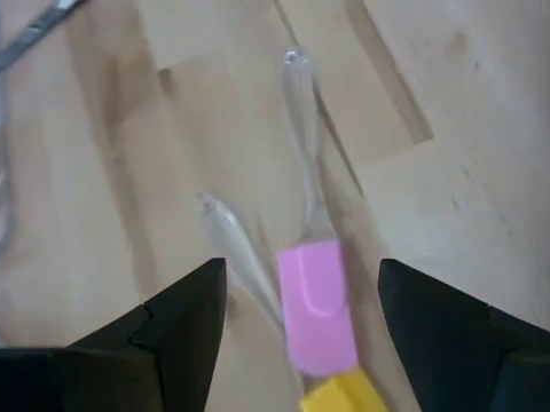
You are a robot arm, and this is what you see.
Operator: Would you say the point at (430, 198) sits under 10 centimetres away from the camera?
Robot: No
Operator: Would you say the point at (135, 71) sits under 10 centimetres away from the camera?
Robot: No
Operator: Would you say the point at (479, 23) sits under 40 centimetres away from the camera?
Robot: Yes
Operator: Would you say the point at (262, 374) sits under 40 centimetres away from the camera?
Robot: Yes
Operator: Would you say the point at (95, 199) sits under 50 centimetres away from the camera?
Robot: Yes
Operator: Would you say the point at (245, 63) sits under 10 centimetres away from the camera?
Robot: No
